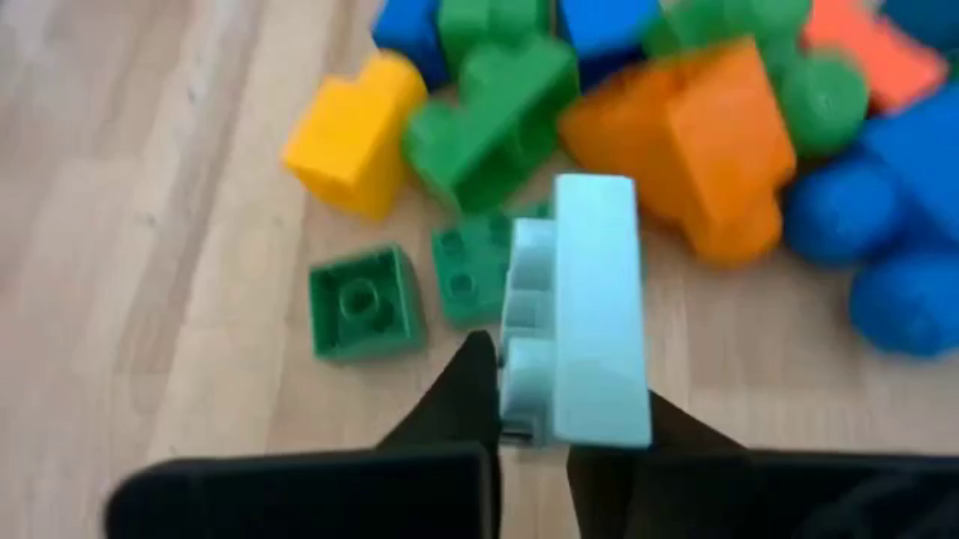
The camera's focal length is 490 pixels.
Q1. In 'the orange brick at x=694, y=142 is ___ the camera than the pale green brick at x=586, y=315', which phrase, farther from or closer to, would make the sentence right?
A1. farther from

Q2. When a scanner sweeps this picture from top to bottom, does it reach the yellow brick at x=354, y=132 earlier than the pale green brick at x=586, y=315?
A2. yes

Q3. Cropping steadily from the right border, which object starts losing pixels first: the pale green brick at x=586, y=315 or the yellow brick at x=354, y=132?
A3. the pale green brick

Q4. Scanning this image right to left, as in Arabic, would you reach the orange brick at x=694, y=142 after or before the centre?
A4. before

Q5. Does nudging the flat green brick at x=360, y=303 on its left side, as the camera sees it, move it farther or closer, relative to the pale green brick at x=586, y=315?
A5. closer

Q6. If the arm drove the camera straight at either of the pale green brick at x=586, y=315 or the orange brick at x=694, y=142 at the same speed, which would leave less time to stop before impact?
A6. the pale green brick

